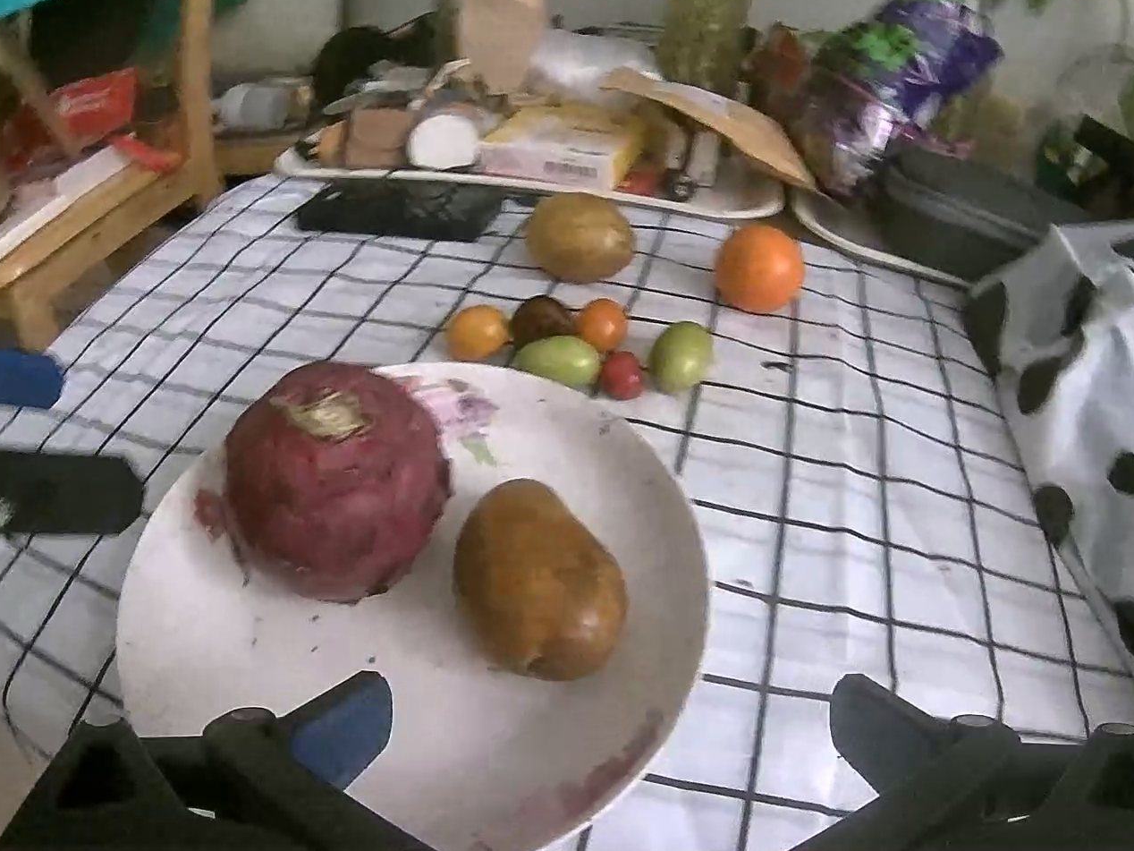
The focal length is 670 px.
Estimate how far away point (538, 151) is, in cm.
44.8
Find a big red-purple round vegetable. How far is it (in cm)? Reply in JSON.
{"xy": [336, 476], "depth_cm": 18.0}
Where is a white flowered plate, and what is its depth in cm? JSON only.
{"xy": [461, 753], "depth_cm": 19.3}
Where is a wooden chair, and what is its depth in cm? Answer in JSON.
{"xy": [131, 190], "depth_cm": 60.6}
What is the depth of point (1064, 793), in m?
0.060
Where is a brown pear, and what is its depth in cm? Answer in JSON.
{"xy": [542, 583], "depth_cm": 19.1}
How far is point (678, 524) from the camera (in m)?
0.225
